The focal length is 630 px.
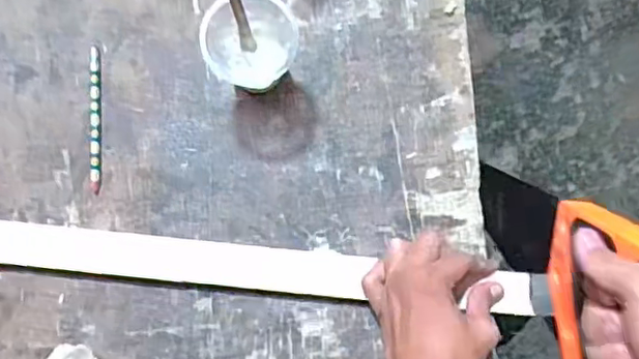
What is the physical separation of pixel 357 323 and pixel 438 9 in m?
0.286

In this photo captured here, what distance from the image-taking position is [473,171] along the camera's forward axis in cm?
55.5

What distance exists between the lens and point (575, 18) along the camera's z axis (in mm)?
1324

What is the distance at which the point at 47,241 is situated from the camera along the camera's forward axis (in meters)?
0.531

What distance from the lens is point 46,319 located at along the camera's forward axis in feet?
1.732

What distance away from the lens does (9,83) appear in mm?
544

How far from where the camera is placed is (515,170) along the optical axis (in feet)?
4.324

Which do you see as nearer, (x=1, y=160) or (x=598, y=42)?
(x=1, y=160)

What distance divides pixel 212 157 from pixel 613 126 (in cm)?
104.4

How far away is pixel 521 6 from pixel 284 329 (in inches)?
40.24

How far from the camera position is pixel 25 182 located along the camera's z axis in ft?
1.771

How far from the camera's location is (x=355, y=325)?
21.35 inches

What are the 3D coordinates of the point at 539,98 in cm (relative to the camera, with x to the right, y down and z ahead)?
(45.7, -16.8, 131.7)

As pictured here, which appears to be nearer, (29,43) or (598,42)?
(29,43)

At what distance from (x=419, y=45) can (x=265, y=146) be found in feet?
0.539

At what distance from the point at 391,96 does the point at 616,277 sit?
26.3 centimetres

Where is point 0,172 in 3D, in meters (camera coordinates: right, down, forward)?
(-0.274, -0.006, 0.539)

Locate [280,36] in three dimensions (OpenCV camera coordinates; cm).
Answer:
(-3.3, -11.9, 52.3)

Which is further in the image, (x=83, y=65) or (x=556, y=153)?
(x=556, y=153)

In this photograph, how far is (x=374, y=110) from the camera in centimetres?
55.6

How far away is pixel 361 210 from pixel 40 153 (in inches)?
11.08
